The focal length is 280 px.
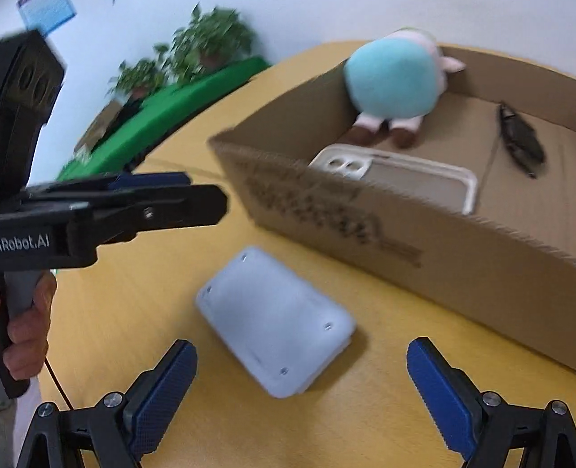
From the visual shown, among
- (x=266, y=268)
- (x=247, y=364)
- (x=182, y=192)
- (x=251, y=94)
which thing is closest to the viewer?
(x=182, y=192)

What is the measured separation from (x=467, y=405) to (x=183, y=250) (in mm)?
275

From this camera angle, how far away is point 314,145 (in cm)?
28.4

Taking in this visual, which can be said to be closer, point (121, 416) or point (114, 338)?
point (121, 416)

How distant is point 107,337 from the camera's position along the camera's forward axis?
23.4 centimetres

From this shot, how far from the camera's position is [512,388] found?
0.099 meters

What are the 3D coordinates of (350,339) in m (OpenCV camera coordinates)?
(0.039, 0.065, 0.159)

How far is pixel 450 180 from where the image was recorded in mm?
209

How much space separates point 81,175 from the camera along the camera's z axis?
0.844 metres

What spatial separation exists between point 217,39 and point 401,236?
1.189m

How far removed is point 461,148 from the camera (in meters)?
0.235

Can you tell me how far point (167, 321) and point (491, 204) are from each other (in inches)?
11.61

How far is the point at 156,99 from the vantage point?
4.300 ft

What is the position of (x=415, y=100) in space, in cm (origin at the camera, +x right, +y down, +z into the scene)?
(12.4, -13.7, 23.2)

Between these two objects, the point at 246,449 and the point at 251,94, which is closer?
the point at 246,449

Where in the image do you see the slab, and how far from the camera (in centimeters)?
(275, 319), 15.9 centimeters

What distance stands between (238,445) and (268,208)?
0.557 ft

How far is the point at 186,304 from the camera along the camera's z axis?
0.225 metres
